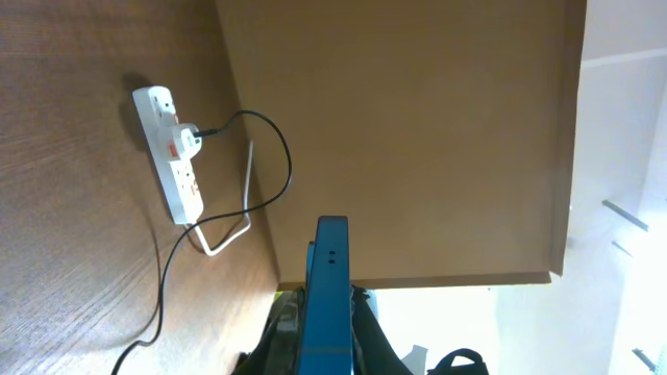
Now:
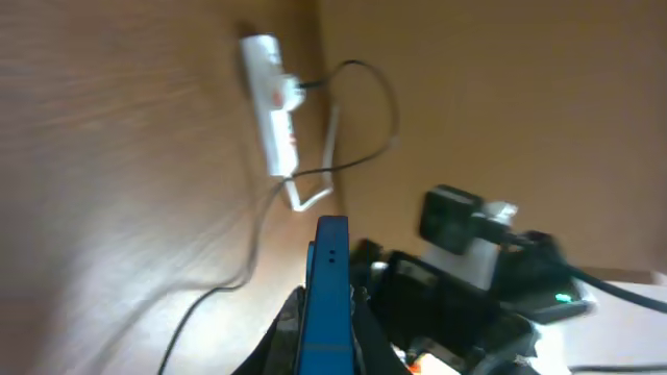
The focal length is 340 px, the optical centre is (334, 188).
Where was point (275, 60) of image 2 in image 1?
[171, 111]
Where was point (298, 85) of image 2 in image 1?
[195, 134]
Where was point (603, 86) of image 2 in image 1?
[487, 117]
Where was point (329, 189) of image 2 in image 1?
[248, 226]
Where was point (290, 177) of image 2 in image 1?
[196, 224]
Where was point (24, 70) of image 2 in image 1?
out of view
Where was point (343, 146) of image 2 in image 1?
[263, 180]
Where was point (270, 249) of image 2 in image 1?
[178, 300]
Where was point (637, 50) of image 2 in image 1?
[507, 87]
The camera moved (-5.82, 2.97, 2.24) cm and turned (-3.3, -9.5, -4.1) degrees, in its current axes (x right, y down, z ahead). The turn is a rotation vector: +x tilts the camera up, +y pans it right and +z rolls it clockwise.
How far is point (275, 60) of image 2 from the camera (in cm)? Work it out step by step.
In image 1: (171, 111)
Lens distortion: small
Without the rotation = (171, 111) rotated by (3.3, 9.5, 4.1) degrees = (240, 86)
Parallax in x = 240 − 275 = -35 px
Pixels from centre = 240 − 334 = -94 px
Depth = (focal length × move right − pixels from centre × move ahead) / parallax = (340 × (-5.82) − (-94) × 2.24) / (-35) = (-1978.8 − (-210.56)) / (-35) = -1768.24 / (-35) = 50.5 cm
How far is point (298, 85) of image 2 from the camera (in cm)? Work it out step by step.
In image 1: (195, 134)
Lens distortion: small
Without the rotation = (195, 134) rotated by (3.3, 9.5, 4.1) degrees = (261, 109)
Parallax in x = 261 − 298 = -37 px
Pixels from centre = 261 − 334 = -73 px
Depth = (focal length × move right − pixels from centre × move ahead) / parallax = (340 × (-5.82) − (-73) × 2.24) / (-37) = (-1978.8 − (-163.52)) / (-37) = -1815.28 / (-37) = 49.1 cm
